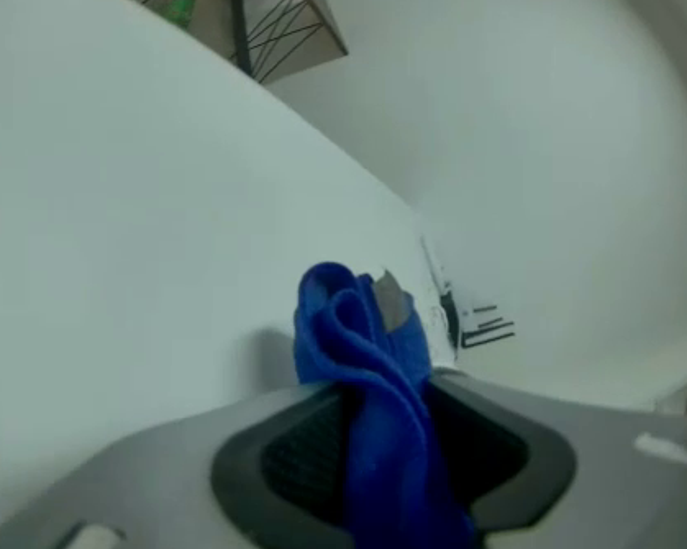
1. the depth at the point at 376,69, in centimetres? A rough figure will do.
93
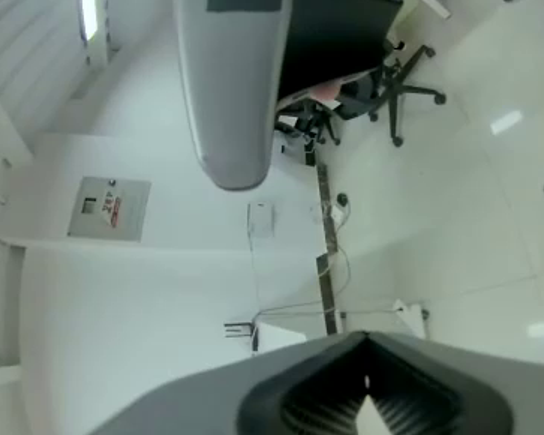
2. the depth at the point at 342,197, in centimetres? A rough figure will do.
179
